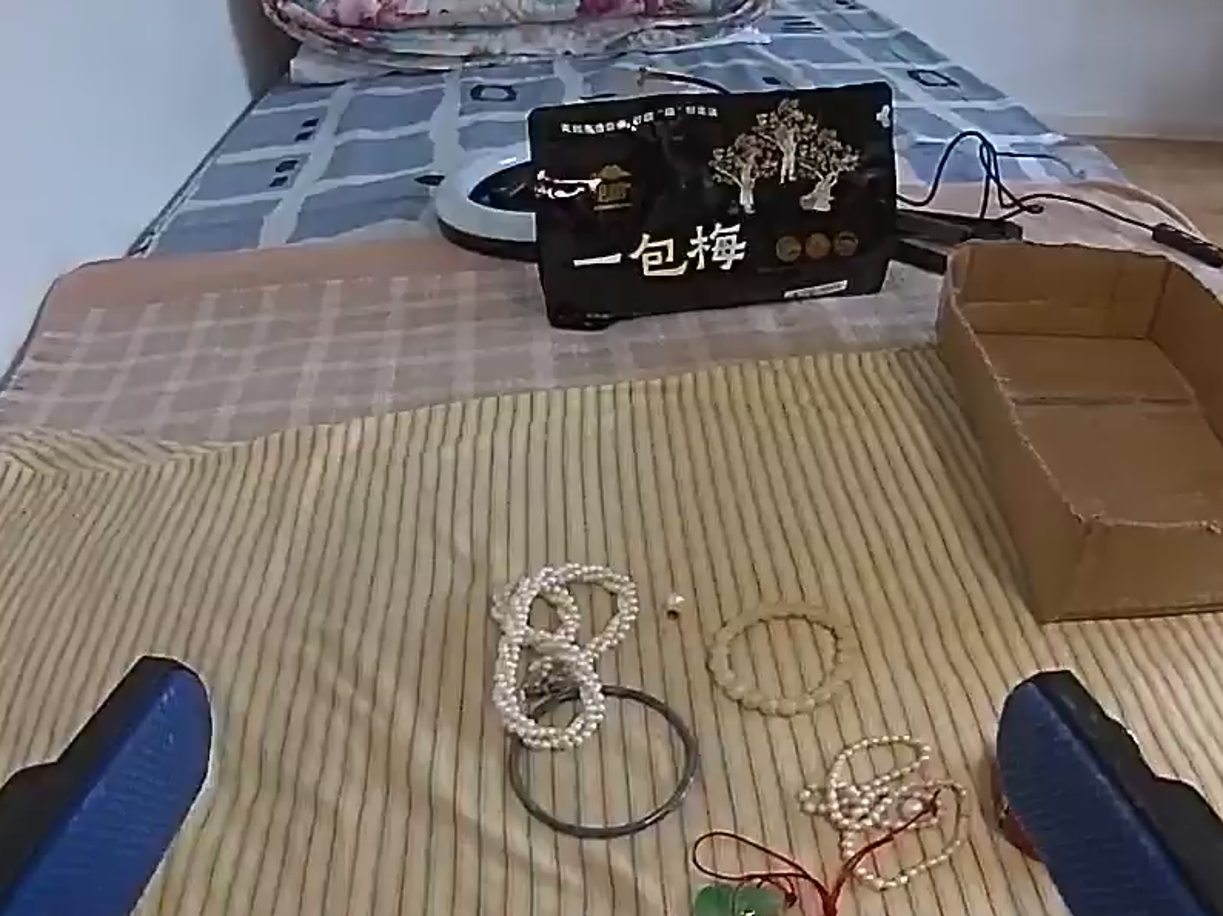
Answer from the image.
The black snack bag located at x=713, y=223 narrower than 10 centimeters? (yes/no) no
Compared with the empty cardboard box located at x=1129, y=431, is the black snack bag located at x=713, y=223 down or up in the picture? up
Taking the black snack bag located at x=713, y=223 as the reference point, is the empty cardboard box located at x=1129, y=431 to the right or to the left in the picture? right
